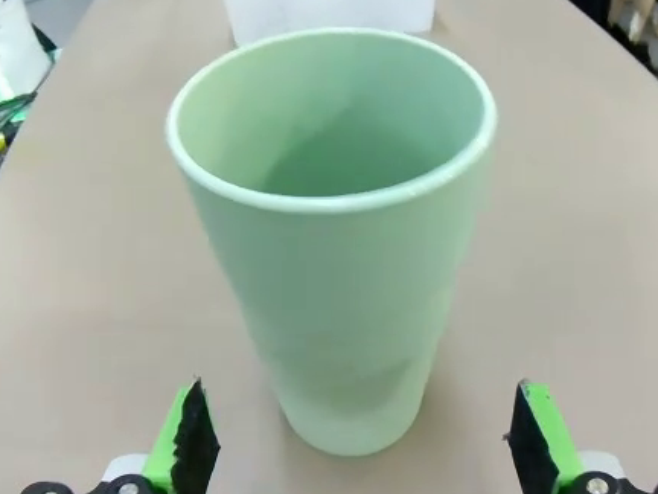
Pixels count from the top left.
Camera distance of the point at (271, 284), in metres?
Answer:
0.137 metres
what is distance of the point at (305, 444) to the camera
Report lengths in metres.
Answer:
0.241 metres
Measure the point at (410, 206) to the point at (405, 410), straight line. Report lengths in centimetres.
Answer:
12.6 centimetres
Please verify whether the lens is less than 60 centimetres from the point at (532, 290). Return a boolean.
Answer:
True
